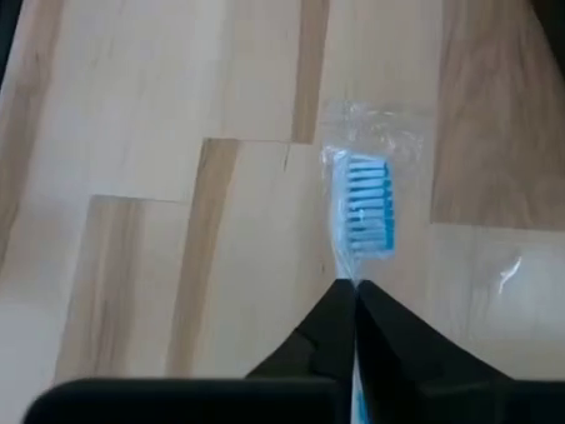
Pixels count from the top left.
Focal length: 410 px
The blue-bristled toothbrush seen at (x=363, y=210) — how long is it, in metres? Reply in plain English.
The estimated length of the blue-bristled toothbrush seen at (x=363, y=210) is 0.037 m.
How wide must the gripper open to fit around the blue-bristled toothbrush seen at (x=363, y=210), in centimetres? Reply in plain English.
Width-wise, the blue-bristled toothbrush seen at (x=363, y=210) comes in at 2.2 cm.
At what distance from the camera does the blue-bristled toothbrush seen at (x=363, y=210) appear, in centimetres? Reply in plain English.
In this image, the depth of the blue-bristled toothbrush seen at (x=363, y=210) is roughly 13.9 cm.
